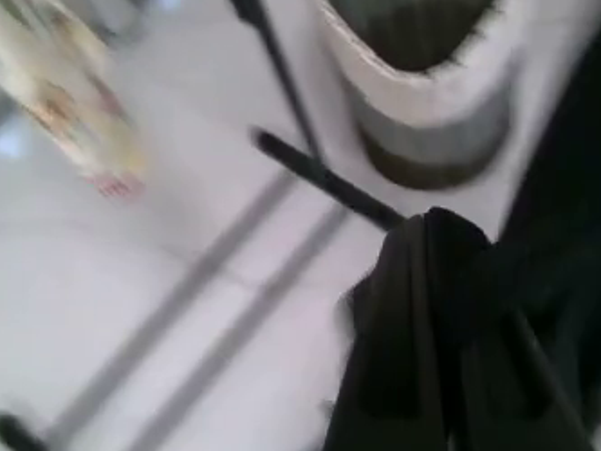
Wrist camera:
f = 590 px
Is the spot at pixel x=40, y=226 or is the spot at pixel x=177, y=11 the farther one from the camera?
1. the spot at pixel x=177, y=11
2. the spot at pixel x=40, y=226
1. the spot at pixel x=177, y=11
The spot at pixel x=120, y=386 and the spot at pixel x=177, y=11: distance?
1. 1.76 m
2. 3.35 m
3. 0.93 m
3. 0.93 m
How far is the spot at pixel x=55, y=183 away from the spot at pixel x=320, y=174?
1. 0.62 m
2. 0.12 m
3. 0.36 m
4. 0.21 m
1. 0.62 m
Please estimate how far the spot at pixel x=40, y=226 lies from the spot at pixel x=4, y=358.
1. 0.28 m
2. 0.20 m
1. 0.28 m
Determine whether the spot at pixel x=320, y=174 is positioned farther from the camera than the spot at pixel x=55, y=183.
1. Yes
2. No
2. No
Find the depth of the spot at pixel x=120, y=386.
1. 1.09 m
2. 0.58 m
1. 1.09 m
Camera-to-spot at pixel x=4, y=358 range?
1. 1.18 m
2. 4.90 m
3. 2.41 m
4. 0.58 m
1. 1.18 m
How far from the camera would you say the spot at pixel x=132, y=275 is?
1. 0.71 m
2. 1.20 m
2. 1.20 m
